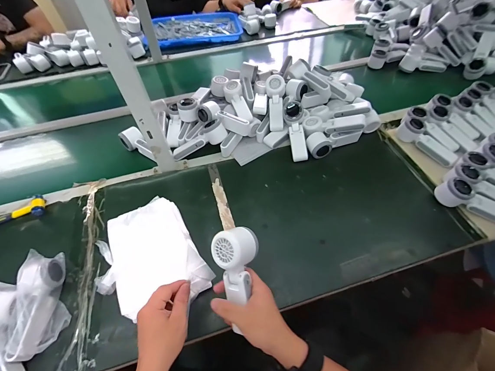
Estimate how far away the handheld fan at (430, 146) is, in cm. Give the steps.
Opposite edges: (400, 124), (457, 159)
Actual span ≈ 18.6 cm
Span in pixels = √((457 − 400)² + (159 − 124)²) = 67 px
Focal length ≈ 240 px
Depth = focal length × actual span ÷ span in pixels = 240 × 18.6 ÷ 67 = 66.6 cm
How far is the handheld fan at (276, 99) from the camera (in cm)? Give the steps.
Opposite edges: (275, 74), (275, 131)
Actual span ≈ 17.1 cm
Span in pixels = 131 − 74 = 57 px
Depth = focal length × actual span ÷ span in pixels = 240 × 17.1 ÷ 57 = 72.0 cm
